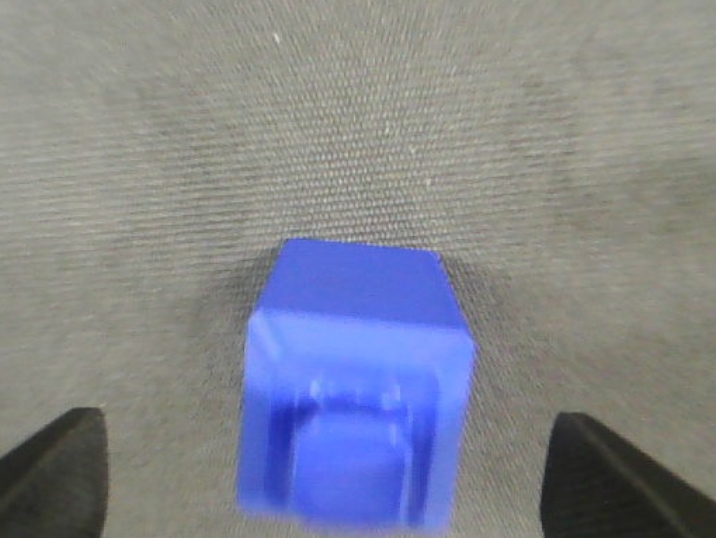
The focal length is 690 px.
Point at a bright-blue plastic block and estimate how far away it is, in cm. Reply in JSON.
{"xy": [358, 342], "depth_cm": 12.8}
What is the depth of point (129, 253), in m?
0.208
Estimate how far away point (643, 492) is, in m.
0.088
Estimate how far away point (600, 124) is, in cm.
18.9
